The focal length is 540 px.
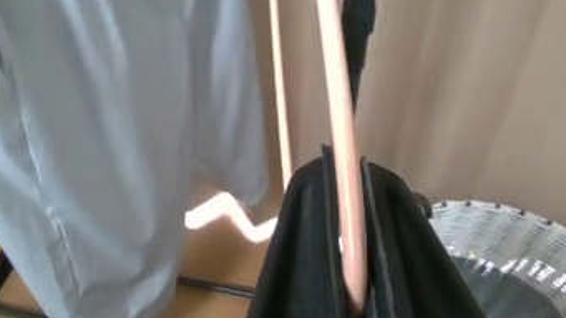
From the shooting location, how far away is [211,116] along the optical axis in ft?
2.74

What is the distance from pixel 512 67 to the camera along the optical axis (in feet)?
2.88

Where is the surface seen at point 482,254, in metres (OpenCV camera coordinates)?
(0.329, 0.158, 0.866)

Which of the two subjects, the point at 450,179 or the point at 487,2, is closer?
the point at 487,2

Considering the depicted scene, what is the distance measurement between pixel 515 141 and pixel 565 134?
0.283 feet

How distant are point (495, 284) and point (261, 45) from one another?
22.33 inches

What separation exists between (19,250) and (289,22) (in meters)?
0.52

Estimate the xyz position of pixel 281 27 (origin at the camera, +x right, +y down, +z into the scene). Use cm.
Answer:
(-0.2, -21.1, 88.8)

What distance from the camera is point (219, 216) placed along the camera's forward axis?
4.129 feet

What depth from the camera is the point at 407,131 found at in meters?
1.03

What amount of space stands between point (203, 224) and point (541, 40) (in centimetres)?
79.2

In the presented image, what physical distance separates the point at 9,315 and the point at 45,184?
0.69m

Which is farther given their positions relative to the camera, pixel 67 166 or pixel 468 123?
pixel 468 123

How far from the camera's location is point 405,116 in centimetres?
100.3

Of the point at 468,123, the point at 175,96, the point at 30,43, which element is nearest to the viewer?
the point at 30,43

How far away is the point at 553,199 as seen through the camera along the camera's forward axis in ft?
3.58

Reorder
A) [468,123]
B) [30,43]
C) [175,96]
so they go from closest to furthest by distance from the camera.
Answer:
[30,43]
[175,96]
[468,123]

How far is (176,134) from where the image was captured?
0.75 m

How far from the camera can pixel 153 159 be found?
725 mm

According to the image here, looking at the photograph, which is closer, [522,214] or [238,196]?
[522,214]

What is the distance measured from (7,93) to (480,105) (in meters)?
0.74

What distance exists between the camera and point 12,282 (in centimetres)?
118.9

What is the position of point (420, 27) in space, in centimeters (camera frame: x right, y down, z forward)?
(21.6, -20.6, 85.4)
